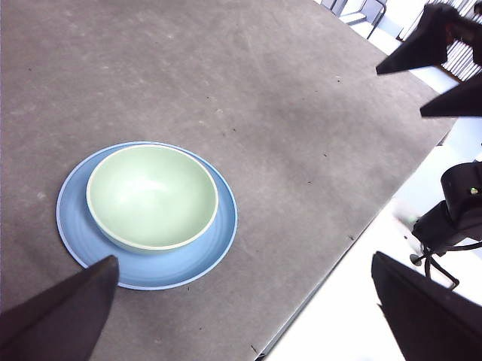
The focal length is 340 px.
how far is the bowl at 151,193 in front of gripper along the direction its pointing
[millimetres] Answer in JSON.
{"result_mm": 295}
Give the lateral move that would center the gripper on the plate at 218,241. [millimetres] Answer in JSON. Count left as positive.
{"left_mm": 36}
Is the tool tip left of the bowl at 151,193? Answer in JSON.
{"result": false}
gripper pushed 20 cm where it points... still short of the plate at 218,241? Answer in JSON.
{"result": true}
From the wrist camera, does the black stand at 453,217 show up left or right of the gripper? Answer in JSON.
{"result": "right"}
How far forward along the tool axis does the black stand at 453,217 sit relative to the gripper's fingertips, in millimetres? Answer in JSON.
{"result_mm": 316}
